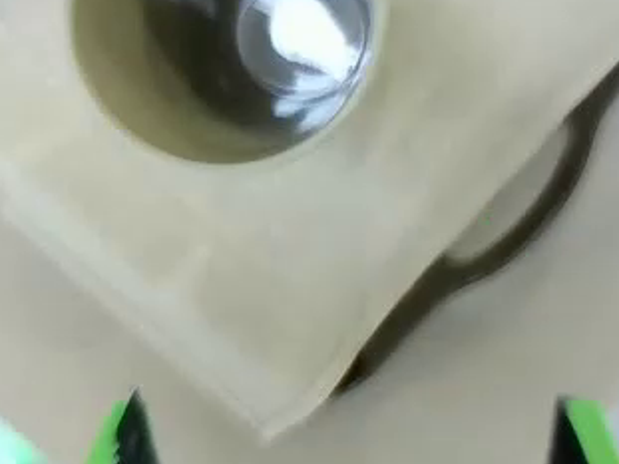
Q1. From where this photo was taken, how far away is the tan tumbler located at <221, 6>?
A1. 31.9 cm.

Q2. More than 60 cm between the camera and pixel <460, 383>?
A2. No.

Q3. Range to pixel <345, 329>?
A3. 35.6 cm.

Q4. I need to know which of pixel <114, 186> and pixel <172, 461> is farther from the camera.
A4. Pixel <172, 461>.

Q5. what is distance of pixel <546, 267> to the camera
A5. 35.2 cm.

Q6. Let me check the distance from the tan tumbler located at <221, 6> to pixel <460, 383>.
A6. 22.7 cm.

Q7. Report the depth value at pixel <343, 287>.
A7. 35.4 cm.

